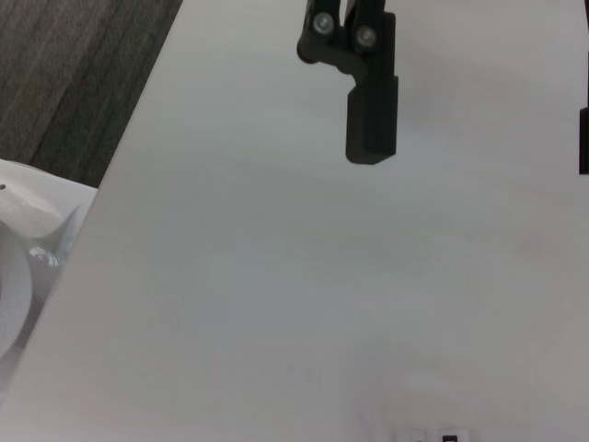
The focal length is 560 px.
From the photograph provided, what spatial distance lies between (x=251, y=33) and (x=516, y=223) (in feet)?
0.462

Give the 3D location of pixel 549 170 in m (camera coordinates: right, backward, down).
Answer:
(0.103, -0.233, -0.021)

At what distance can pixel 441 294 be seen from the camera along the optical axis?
0.215m

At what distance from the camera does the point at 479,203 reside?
22.8 centimetres

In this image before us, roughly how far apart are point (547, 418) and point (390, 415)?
0.182ft

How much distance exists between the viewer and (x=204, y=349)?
0.208 metres

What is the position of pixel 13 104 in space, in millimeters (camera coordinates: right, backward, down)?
(-556, -1088, -228)

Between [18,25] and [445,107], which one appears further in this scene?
[18,25]

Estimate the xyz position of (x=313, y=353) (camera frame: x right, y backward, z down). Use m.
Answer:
(0.005, -0.208, 0.049)

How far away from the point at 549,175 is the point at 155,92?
0.170 meters

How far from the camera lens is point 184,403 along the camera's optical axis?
202mm

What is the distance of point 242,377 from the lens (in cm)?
20.5

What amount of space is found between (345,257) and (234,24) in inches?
4.68

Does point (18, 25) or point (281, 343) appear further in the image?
point (18, 25)

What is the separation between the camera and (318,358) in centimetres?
20.7

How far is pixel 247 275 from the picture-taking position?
0.712 ft

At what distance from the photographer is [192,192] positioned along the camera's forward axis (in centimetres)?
22.8

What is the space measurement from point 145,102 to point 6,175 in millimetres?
607

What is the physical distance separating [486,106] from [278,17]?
101 millimetres

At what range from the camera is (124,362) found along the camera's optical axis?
0.206m
